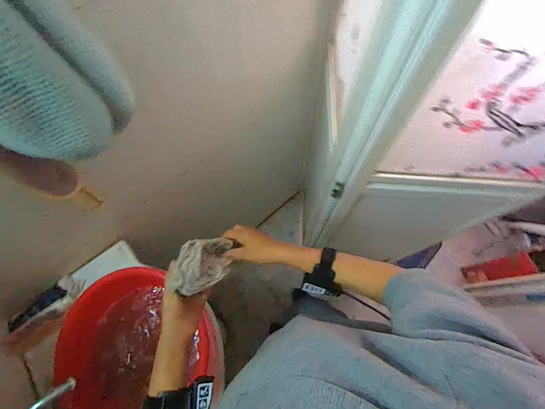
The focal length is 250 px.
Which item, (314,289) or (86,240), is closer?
(314,289)

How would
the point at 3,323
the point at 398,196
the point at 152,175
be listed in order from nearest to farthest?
the point at 3,323 → the point at 152,175 → the point at 398,196

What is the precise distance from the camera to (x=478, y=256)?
4.327 ft

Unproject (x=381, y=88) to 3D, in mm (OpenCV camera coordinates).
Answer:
(158, -168, 365)

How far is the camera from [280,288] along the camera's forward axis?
1427mm

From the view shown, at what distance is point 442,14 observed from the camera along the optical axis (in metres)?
0.264

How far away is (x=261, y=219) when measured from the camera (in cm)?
153.5

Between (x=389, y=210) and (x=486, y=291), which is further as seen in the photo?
(x=389, y=210)

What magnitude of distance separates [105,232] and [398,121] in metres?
0.825

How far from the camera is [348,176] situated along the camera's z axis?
0.582 m

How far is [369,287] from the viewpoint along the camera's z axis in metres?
0.382

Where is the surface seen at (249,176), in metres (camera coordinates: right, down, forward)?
(-0.120, -0.140, 1.282)

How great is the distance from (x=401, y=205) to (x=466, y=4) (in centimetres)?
109.2

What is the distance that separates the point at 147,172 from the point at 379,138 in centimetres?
73.3

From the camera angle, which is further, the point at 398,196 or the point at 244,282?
the point at 244,282

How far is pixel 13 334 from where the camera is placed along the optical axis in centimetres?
61.5

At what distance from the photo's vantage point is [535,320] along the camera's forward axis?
80.1cm

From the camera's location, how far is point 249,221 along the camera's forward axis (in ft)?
4.693

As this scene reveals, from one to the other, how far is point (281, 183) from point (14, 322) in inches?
47.37

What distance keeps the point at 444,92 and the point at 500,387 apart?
1.166ft

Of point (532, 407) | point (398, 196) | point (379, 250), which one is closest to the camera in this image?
point (532, 407)

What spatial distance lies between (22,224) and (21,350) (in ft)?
1.114

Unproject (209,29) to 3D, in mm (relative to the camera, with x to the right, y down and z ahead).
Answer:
(-164, -454, 653)
